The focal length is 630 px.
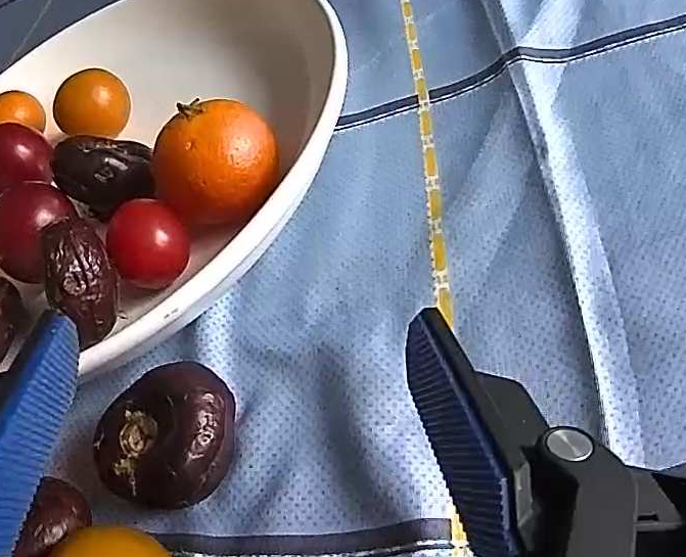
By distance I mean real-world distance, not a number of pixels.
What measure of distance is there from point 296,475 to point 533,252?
94mm

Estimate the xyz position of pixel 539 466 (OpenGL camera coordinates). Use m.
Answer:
(0.028, -0.027, -0.084)

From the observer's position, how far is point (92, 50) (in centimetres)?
32.9

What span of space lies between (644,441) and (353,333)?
91mm

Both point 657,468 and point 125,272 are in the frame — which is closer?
point 657,468

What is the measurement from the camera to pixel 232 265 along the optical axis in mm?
176

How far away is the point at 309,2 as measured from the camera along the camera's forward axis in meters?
0.252

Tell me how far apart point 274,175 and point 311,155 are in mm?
27

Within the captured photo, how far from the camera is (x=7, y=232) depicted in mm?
213

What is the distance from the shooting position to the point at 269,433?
0.595 feet

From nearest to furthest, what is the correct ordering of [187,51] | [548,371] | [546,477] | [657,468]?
[546,477], [657,468], [548,371], [187,51]

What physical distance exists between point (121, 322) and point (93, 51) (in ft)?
0.665

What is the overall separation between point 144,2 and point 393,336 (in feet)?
0.835

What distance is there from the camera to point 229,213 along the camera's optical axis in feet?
0.685

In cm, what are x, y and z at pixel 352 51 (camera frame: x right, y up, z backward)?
(0.6, 10.4, -27.8)

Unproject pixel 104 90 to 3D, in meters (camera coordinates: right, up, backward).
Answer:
(-0.110, 0.086, -0.267)

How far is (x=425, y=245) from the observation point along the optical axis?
0.202 metres

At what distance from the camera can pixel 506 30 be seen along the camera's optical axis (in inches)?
9.40

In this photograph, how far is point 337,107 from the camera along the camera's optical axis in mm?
202

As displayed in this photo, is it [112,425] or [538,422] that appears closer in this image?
[538,422]

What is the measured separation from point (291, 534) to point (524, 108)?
0.159 meters

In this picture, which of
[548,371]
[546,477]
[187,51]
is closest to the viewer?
[546,477]

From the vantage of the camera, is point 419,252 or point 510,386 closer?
point 510,386
